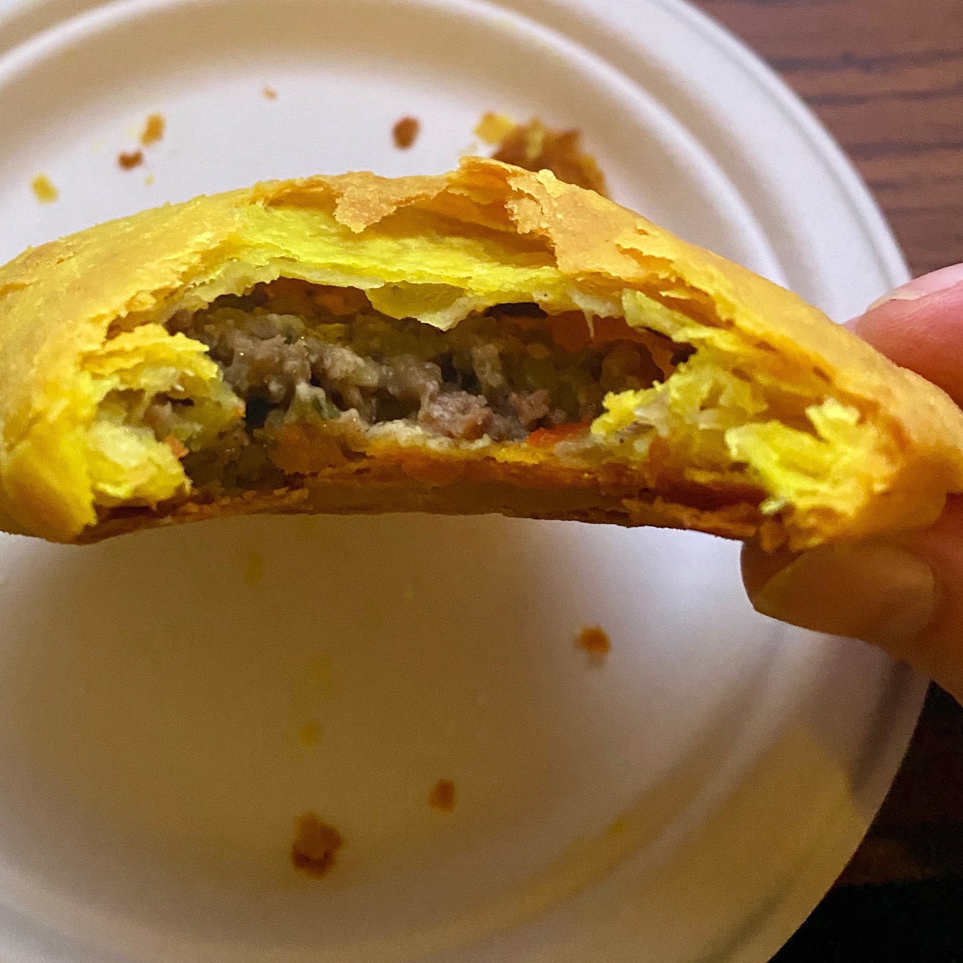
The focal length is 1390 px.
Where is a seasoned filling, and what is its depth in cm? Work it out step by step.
Location: (395, 376)
Opposite edges: (152, 404), (676, 357)
Size in pixels = √((676 - 152)² + (404 - 357)²) = 526 px
True size ≈ 6.0 cm
Depth = focal length · true size / size in pixels = 1390 · 6.0 / 526 = 15.9 cm
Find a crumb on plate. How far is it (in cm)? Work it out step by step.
Location: (543, 150)
Opposite edges: (478, 123), (604, 176)
Size in pixels = √((604 - 478)² + (176 - 123)²) = 137 px
True size ≈ 2.2 cm
Depth = focal length · true size / size in pixels = 1390 · 2.2 / 137 = 22.3 cm
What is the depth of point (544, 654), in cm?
20.2
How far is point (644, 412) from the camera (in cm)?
14.6
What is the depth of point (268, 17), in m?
0.224
